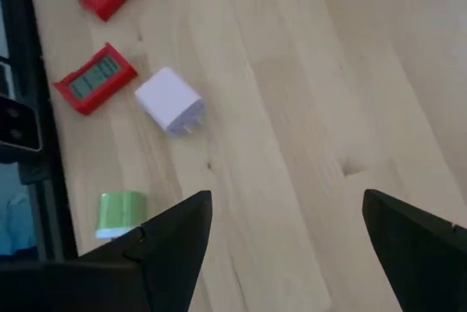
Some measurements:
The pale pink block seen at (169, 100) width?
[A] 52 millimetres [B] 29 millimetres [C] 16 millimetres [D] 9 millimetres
A
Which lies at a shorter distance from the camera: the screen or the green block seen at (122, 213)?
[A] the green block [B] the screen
A
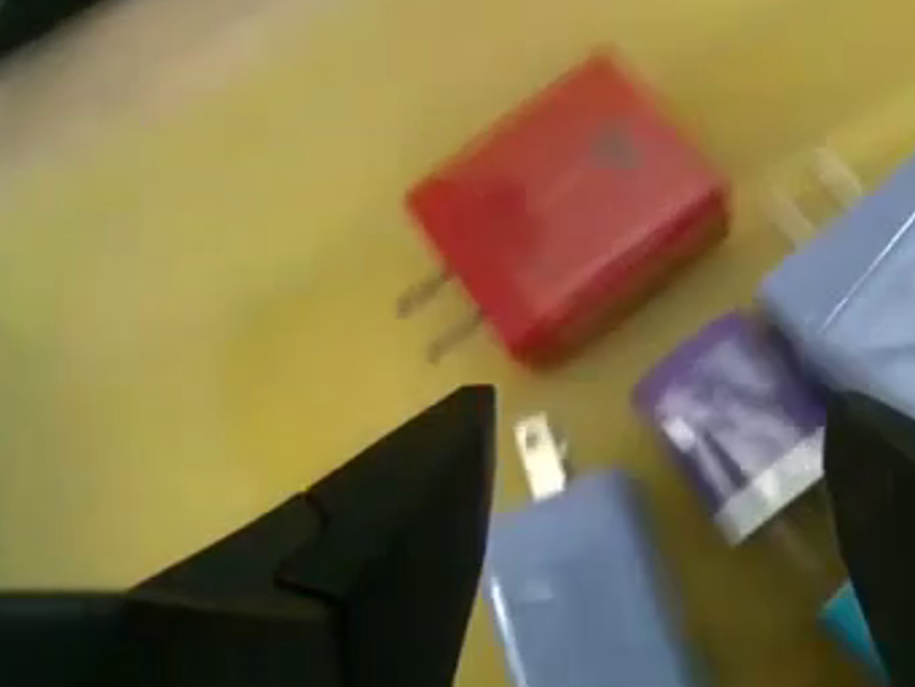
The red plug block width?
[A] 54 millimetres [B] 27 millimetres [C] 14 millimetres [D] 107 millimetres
A
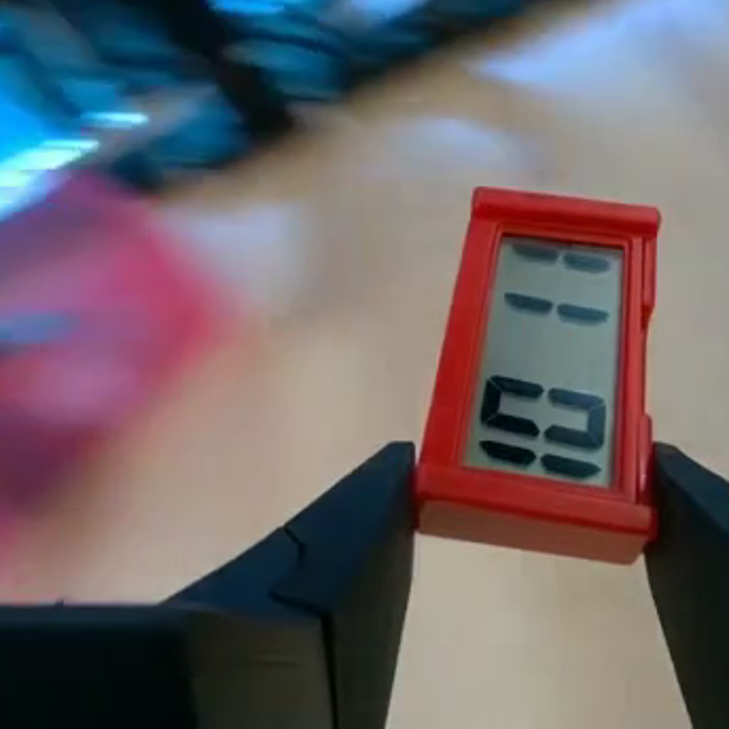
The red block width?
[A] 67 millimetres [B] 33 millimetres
B
